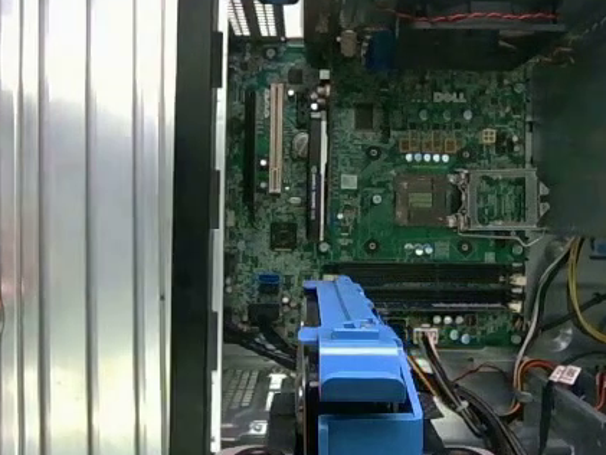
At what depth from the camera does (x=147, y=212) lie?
1.571 feet

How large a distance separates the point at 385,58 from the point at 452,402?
25.9cm

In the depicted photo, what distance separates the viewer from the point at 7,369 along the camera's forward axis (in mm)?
482

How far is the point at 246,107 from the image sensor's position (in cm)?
45.0

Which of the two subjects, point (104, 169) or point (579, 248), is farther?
point (104, 169)

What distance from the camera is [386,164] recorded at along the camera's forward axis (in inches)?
18.05

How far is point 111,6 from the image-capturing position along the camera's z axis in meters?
0.474

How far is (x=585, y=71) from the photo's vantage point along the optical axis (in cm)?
37.7

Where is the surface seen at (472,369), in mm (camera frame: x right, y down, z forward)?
(137, 114, 464)

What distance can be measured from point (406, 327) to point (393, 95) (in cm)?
18.5

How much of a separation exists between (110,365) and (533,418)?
33.7cm

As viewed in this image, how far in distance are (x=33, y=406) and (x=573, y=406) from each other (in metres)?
0.416

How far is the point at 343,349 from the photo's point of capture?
129 mm

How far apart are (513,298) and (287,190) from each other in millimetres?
199

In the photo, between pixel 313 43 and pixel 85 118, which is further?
pixel 85 118

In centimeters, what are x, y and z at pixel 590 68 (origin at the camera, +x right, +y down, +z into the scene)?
(19.1, -10.6, 37.0)

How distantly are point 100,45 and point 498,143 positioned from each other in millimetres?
340

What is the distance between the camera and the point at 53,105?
1.564ft

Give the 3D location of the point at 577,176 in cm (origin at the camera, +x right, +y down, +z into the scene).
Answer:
(19.0, -3.5, 38.8)

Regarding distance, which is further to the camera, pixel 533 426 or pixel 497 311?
pixel 497 311

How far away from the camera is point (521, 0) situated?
31.4 centimetres
